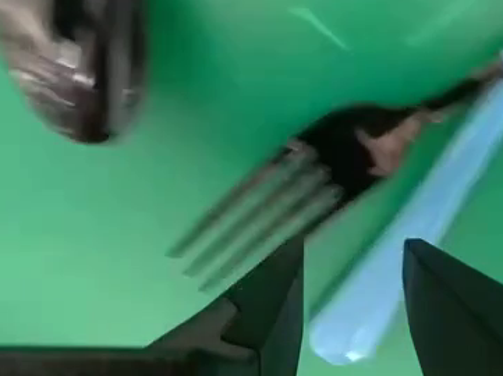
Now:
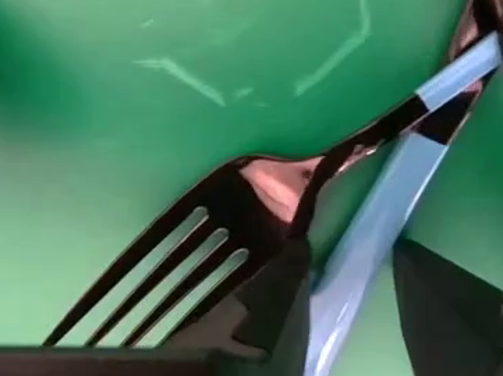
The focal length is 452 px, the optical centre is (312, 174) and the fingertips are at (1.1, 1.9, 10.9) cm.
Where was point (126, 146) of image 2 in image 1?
[265, 84]
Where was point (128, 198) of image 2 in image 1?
[257, 129]
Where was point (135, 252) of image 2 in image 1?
[251, 180]
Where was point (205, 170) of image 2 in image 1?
[321, 110]
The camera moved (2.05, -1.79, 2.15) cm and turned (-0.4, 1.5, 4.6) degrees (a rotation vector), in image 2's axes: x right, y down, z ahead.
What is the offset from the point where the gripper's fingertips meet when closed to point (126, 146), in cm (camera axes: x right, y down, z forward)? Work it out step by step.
Same point in image 1: (265, 84)
Lens distortion: small
Without the rotation = (265, 84) rotated by (0.4, -1.5, -4.6) degrees = (246, 85)
Disparity in x = 246 − 126 = 120 px
Pixels from centre = 246 − 312 = -66 px
Depth = (focal length × move right − pixels from centre × move ahead) / disparity = (452 × 2.05 − (-66) × 2.15) / 120 = (926.6 − (-141.9)) / 120 = 1068.5 / 120 = 8.9 cm
Right of the camera = (x − centre x) × depth / focal length = (126 − 312) × 8.9 / 452 = -3.7 cm
Down from the camera = (y − centre y) × depth / focal length = (146 − 174) × 8.9 / 452 = -0.6 cm
Offset = (right, down, depth) − fingertips = (-3.7, -0.6, 8.9) − (1.1, 1.9, 10.9) = (-4.8, -2.5, -2.0) cm
Is that point where the fingertips would close? no
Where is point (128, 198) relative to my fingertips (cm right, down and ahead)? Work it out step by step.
Same point in image 1: (257, 129)
Lens distortion: small
Without the rotation = (257, 129) rotated by (0.4, -1.5, -4.6) degrees = (241, 131)
Disparity in x = 241 − 128 = 113 px
Pixels from centre = 241 − 312 = -71 px
Depth = (focal length × move right − pixels from centre × move ahead) / disparity = (452 × 2.05 − (-71) × 2.15) / 113 = (926.6 − (-152.65)) / 113 = 1079.25 / 113 = 9.6 cm
Right of the camera = (x − centre x) × depth / focal length = (128 − 312) × 9.6 / 452 = -3.9 cm
Down from the camera = (y − centre y) × depth / focal length = (198 − 174) × 9.6 / 452 = 0.5 cm
Offset = (right, down, depth) − fingertips = (-3.9, 0.5, 9.6) − (1.1, 1.9, 10.9) = (-5.0, -1.4, -1.3) cm
Is that point where the fingertips would close? maybe
